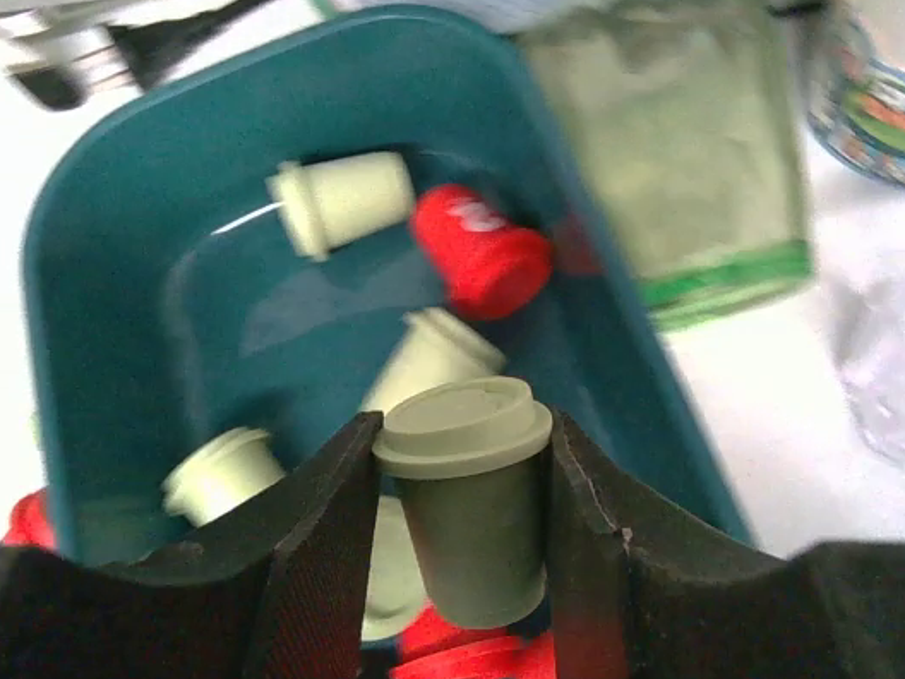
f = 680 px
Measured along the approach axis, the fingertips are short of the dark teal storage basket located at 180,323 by 89 mm.
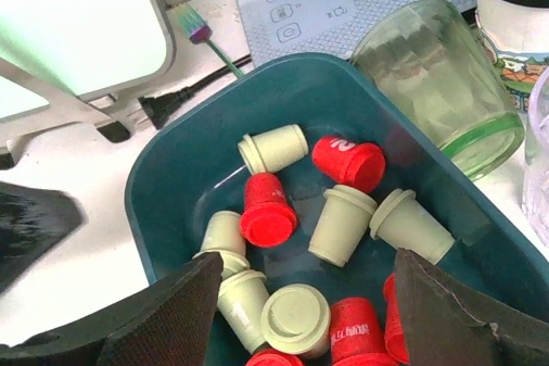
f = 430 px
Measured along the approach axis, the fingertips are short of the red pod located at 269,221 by 88 mm.
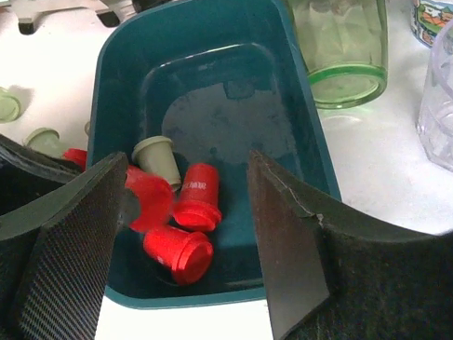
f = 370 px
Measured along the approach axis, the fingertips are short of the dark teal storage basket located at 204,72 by 181 mm.
